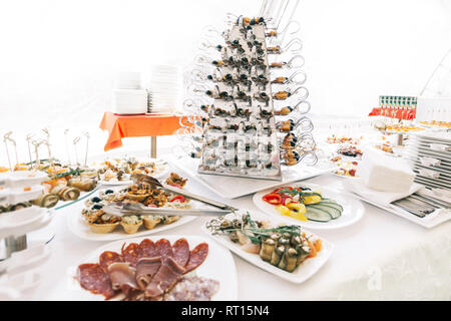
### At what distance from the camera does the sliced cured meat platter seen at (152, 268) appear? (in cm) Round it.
47 cm.

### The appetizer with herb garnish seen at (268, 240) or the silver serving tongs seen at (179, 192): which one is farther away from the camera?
The silver serving tongs.

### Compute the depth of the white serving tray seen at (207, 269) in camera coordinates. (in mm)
476 mm.

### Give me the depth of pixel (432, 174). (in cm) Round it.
79 cm.

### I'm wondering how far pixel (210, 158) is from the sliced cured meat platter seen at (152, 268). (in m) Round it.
0.47 m.

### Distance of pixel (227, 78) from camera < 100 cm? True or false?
True.

